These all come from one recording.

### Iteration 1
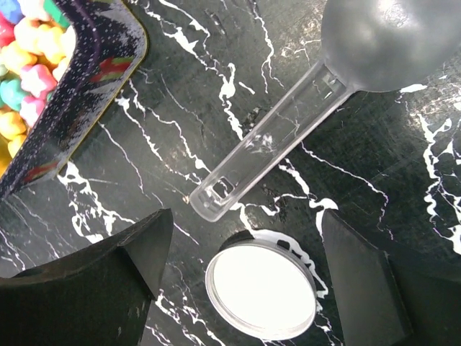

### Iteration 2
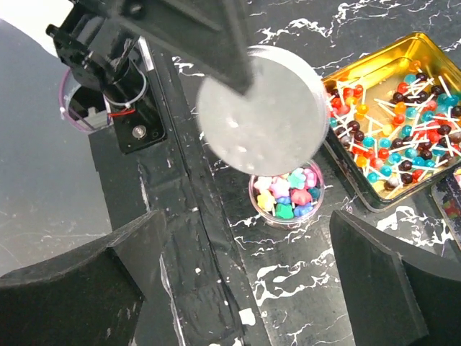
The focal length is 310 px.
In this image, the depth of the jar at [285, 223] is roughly 33.8 cm.
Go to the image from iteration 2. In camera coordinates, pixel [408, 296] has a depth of 7.4 cm.
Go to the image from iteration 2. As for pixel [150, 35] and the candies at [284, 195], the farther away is the candies at [284, 195].
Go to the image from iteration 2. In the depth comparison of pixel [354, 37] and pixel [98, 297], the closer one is pixel [98, 297].
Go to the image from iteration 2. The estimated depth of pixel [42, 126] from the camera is 50.2 cm.
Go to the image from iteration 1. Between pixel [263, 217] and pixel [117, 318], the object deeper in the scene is pixel [263, 217].
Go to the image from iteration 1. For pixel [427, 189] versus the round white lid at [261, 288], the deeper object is the round white lid at [261, 288].
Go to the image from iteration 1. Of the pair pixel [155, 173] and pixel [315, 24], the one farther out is pixel [155, 173].
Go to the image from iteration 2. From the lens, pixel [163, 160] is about 44.8 cm away.
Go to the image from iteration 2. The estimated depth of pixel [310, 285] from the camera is 35.6 cm.
